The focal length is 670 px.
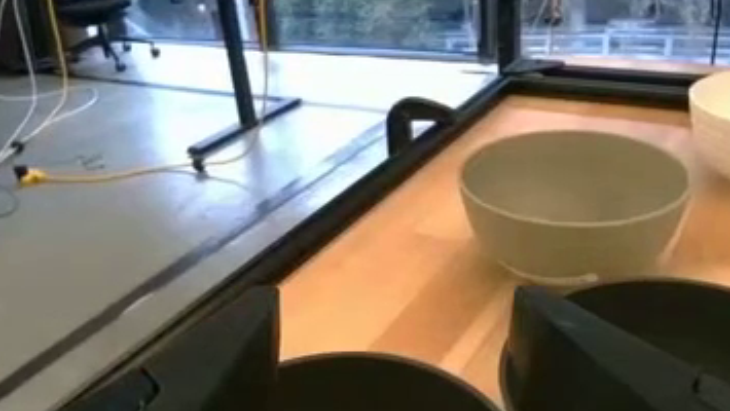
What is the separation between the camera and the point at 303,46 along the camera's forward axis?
417.2cm

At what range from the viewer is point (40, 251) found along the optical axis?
228.0 centimetres

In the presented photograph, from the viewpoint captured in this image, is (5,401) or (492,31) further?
(492,31)

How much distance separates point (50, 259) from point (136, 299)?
462 mm

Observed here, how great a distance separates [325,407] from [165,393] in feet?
0.83

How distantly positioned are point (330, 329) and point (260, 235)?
6.155ft

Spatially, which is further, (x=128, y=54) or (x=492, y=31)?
(x=128, y=54)

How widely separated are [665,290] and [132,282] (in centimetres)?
194.2

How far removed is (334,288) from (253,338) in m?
0.40

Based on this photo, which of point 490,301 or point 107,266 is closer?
point 490,301

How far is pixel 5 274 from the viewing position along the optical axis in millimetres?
2171

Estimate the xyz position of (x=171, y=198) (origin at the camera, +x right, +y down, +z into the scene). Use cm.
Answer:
(-76.4, -2.8, 259.6)

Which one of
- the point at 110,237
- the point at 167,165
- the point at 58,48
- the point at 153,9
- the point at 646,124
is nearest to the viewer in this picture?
the point at 646,124

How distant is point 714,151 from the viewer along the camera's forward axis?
53.8cm

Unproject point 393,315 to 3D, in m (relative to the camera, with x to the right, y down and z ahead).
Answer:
(0.019, 0.074, 0.452)

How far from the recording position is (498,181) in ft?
1.65

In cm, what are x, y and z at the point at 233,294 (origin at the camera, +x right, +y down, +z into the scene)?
(-9.2, 6.2, 46.1)

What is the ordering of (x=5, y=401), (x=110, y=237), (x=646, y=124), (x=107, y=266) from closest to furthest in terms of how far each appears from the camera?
(x=646, y=124), (x=5, y=401), (x=107, y=266), (x=110, y=237)

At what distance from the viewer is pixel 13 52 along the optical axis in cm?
401.2

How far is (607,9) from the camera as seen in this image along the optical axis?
312.0 centimetres

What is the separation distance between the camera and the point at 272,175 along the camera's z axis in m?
2.71

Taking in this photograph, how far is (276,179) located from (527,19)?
113.4 centimetres

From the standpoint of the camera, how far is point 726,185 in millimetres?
573
